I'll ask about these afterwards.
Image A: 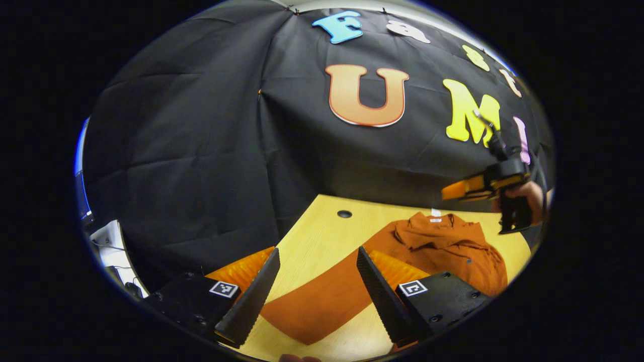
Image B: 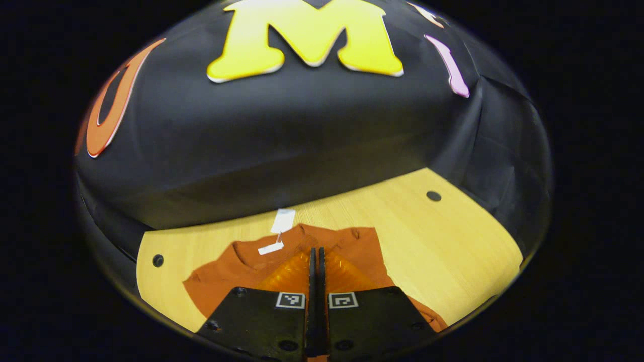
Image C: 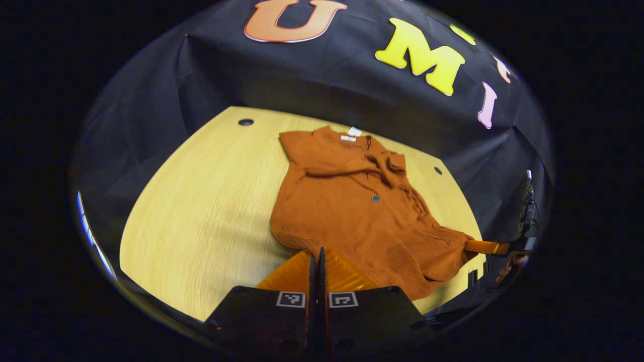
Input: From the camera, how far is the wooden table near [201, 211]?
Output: 220 millimetres
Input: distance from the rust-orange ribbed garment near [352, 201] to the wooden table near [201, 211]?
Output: 289 millimetres
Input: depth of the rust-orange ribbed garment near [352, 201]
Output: 320 millimetres
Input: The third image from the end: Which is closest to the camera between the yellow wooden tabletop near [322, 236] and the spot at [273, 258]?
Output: the spot at [273, 258]
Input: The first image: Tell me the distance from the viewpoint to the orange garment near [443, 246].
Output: 314 millimetres
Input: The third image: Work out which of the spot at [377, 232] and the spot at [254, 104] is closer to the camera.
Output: the spot at [377, 232]
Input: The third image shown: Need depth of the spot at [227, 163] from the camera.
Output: 308 millimetres
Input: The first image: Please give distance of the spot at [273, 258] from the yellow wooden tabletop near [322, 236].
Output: 300 millimetres
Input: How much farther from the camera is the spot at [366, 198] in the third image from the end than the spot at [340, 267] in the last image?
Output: 524 millimetres
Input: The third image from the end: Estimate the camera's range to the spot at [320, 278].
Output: 261 millimetres
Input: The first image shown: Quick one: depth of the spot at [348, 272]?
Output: 275 millimetres
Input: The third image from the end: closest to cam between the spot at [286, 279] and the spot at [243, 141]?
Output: the spot at [286, 279]
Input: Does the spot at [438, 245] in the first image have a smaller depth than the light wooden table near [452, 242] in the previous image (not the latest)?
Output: no
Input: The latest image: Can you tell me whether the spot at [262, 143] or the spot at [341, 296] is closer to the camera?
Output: the spot at [341, 296]
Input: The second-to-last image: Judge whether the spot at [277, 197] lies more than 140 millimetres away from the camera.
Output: yes
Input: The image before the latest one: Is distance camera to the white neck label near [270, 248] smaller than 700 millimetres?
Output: yes
